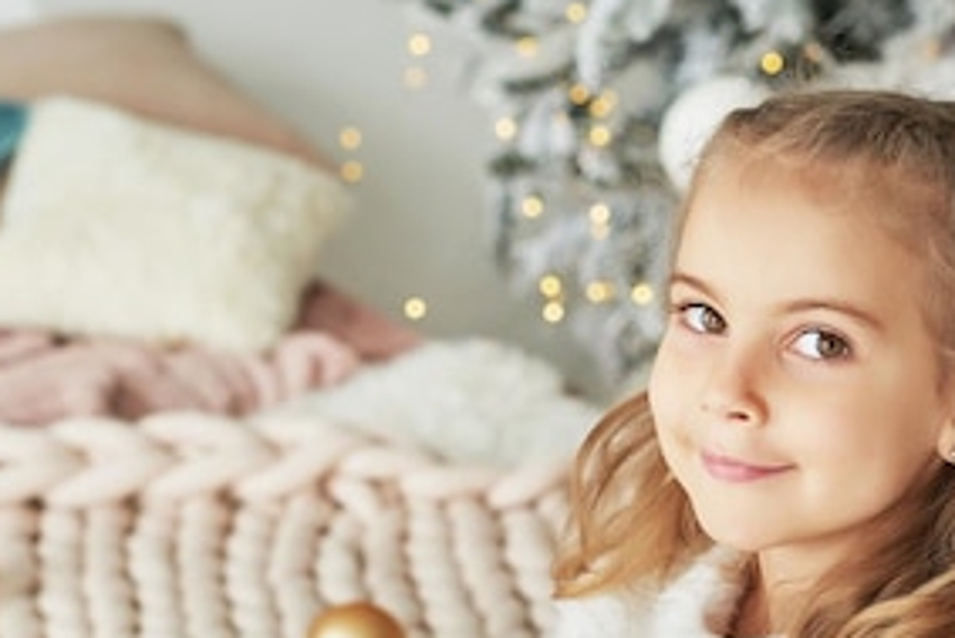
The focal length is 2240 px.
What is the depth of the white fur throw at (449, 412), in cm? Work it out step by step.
Endpoints: (326, 390), (569, 463)
Physical size ≈ 21.6 cm
Apparent size = sqrt((569 - 326)^2 + (463 - 390)^2) = 254 px
Distance = focal length * physical size / apparent size = 2240 * 21.6 / 254 = 190.5 cm
